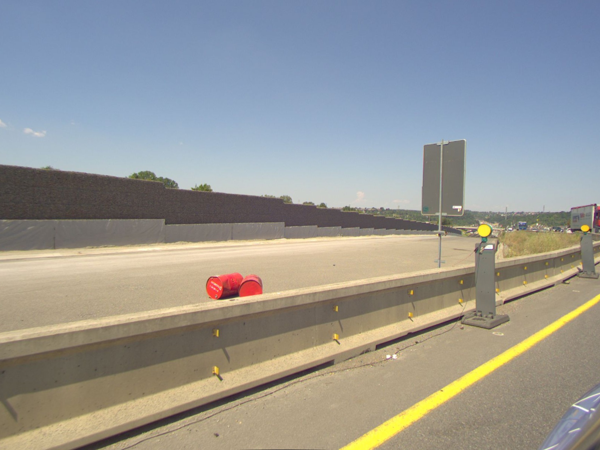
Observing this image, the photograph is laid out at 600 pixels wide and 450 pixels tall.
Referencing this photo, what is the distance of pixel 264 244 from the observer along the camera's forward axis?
3205 cm

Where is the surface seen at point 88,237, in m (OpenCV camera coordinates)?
(-14.47, 0.82, 24.86)

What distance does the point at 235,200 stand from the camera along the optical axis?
3947cm

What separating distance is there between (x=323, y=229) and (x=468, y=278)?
5270cm

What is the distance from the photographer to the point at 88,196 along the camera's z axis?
25.0 metres

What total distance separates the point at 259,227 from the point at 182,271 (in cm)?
2915

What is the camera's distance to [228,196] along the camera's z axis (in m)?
38.4

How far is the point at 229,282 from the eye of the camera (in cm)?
956

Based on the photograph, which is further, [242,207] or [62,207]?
[242,207]

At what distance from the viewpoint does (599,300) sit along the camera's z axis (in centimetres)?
749

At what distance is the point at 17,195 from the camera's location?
833 inches

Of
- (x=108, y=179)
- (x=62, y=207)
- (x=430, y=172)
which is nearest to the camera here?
(x=430, y=172)

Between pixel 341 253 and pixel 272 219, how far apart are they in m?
21.9

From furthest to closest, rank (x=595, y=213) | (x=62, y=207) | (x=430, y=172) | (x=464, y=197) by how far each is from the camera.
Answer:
(x=595, y=213), (x=62, y=207), (x=430, y=172), (x=464, y=197)

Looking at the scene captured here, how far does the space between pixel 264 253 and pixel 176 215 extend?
12.8 m

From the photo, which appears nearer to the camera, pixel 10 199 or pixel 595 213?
pixel 10 199

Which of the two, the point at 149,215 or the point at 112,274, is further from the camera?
the point at 149,215

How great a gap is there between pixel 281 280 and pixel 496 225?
8038 millimetres

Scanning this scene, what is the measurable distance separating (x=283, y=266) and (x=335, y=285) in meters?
4.97

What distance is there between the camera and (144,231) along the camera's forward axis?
28.9 metres

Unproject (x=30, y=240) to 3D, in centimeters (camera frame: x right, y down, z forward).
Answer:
(-1613, 91, 2166)

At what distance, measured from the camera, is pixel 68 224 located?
23.6 metres

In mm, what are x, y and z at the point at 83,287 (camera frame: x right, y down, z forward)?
(-6017, 1683, 10146)
